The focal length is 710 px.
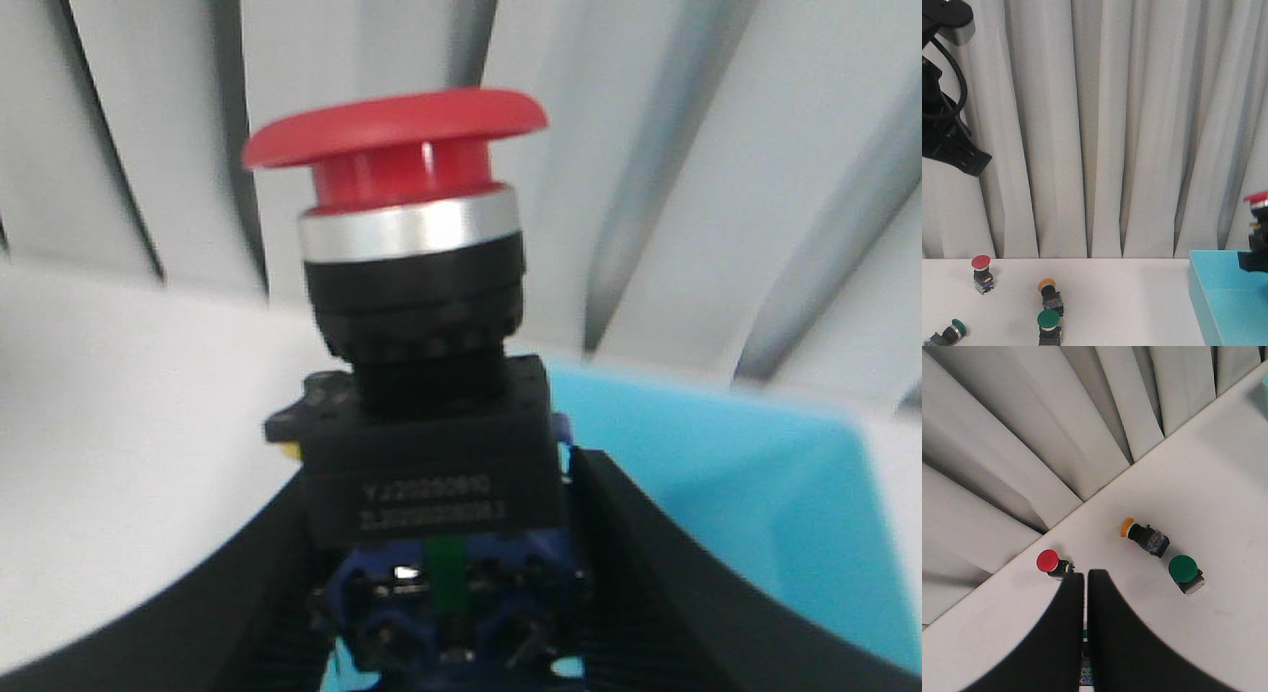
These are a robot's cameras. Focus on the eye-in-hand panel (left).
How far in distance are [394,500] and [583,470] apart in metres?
0.032

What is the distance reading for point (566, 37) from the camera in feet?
1.069

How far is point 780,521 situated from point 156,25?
0.427m

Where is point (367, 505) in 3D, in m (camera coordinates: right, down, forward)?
(-0.011, 0.022, 0.087)

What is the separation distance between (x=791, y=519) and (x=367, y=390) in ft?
1.226

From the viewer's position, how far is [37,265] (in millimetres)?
539

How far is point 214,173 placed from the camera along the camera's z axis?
1.449 ft

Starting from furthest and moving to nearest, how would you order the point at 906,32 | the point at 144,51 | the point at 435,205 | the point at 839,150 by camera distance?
1. the point at 144,51
2. the point at 839,150
3. the point at 906,32
4. the point at 435,205

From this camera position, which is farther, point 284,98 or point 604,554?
point 284,98

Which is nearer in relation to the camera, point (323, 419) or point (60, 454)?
point (323, 419)

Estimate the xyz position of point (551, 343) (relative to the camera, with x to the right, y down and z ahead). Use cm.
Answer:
(7.1, 1.1, 52.1)

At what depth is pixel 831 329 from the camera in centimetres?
45.1

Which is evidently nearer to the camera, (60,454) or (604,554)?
(604,554)

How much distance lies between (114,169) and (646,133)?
336 millimetres

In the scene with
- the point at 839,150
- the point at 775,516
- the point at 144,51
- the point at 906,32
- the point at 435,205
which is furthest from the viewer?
the point at 775,516

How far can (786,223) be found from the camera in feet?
1.255

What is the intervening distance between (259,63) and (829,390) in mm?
419

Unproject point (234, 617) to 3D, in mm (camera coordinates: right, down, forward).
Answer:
(-21, 27, 67)

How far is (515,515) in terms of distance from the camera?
0.086 meters

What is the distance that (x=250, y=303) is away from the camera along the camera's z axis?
1.753ft

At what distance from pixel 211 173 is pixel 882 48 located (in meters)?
0.361

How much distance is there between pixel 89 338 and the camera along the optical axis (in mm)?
497

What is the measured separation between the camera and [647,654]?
7.3cm
